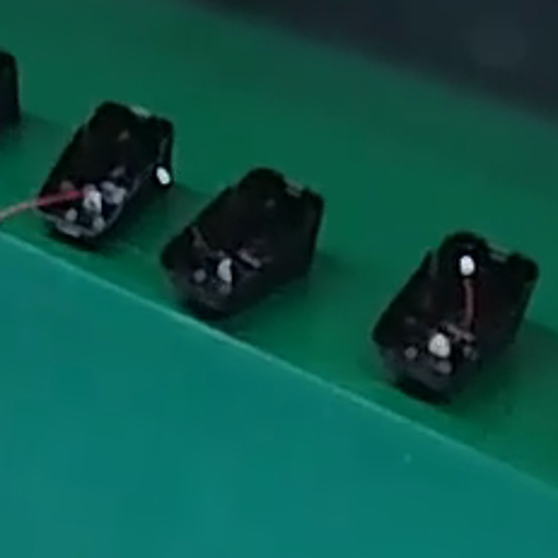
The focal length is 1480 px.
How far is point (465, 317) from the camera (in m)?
0.567
